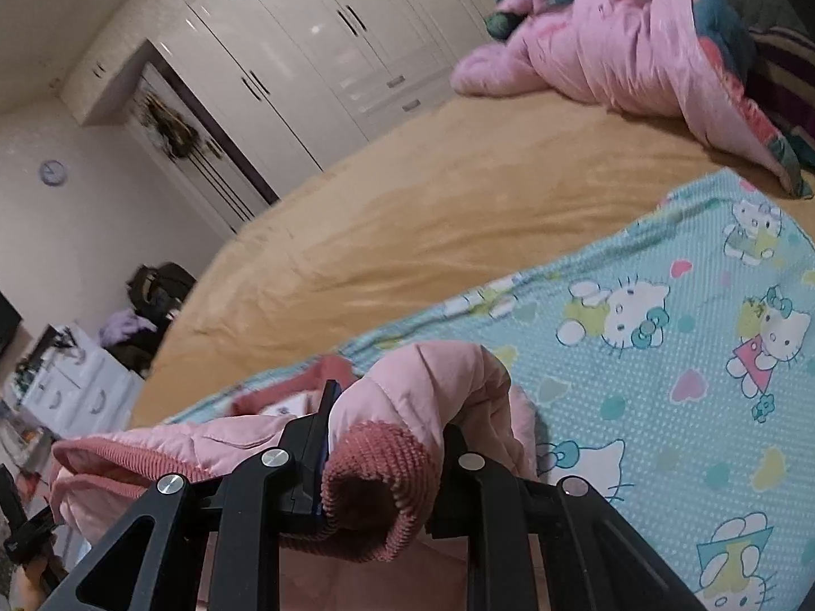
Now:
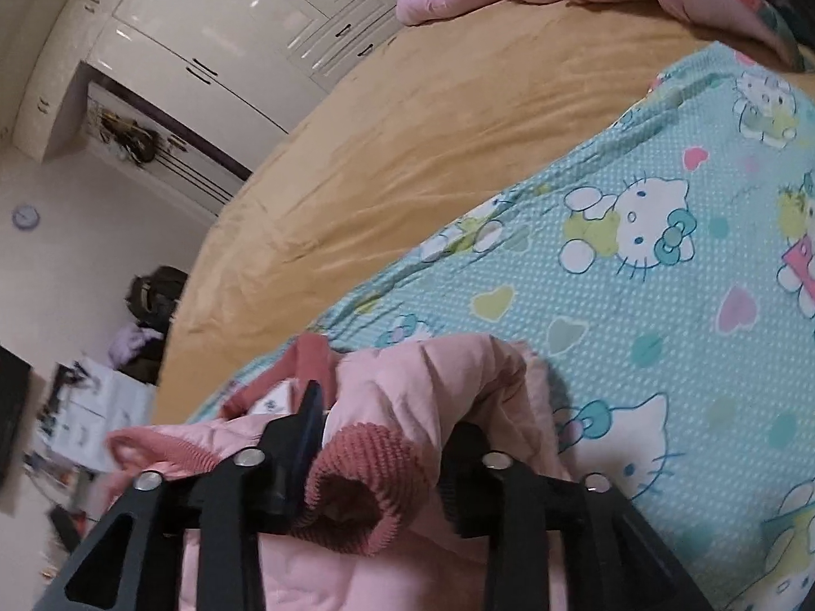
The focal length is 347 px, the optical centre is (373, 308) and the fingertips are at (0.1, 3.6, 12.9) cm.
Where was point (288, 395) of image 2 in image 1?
[303, 405]
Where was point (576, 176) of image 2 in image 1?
[583, 270]
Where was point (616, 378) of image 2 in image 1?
[587, 426]
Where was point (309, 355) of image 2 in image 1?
[334, 375]
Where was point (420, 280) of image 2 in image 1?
[441, 331]
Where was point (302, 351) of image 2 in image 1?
[327, 370]
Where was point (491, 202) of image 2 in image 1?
[510, 279]
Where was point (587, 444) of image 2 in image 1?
[558, 470]
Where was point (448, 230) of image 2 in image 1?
[470, 295]
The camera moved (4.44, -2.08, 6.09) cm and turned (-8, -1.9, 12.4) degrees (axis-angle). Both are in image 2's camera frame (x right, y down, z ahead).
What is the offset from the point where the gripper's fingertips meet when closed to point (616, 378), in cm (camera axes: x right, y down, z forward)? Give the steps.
Match in image 1: (587, 426)
Lens distortion: large, but it mostly cancels out here
Without the rotation = (587, 426) rotated by (8, 1.9, -12.4) degrees = (612, 328)
Parallax in y = 328 - 378 = -50 px
Pixels from centre = 328 - 308 = 20 px
Depth = (focal length * move down - pixels from centre * move ahead) / parallax = (347 * (-2.08) - 20 * 6.09) / (-50) = (-721.76 - 121.8) / (-50) = -843.56 / (-50) = 16.9 cm
Right of the camera: about 14.8 cm
Down from the camera: about 4.3 cm
From the fingertips = (right, down, depth) - fingertips = (14.8, 4.3, 16.9) - (0.1, 3.6, 12.9) = (14.7, 0.7, 4.0) cm
Would the fingertips close on that exact spot? no
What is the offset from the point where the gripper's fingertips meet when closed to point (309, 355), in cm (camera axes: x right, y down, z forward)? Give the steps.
Match in image 1: (334, 375)
Lens distortion: small
Without the rotation = (334, 375) rotated by (8, 1.9, -12.4) degrees = (356, 331)
Parallax in x = 356 - 309 = 47 px
Pixels from centre = 356 - 373 = -17 px
Depth = (focal length * move right - pixels from centre * move ahead) / parallax = (347 * 4.44 - (-17) * 6.09) / 47 = (1540.68 - (-103.53)) / 47 = 1644.21 / 47 = 35.0 cm
Right of the camera: about -6.6 cm
Down from the camera: about 4.9 cm
From the fingertips = (right, down, depth) - fingertips = (-6.6, 4.9, 35.0) - (0.1, 3.6, 12.9) = (-6.7, 1.3, 22.1) cm
Would the fingertips close on that exact spot? no
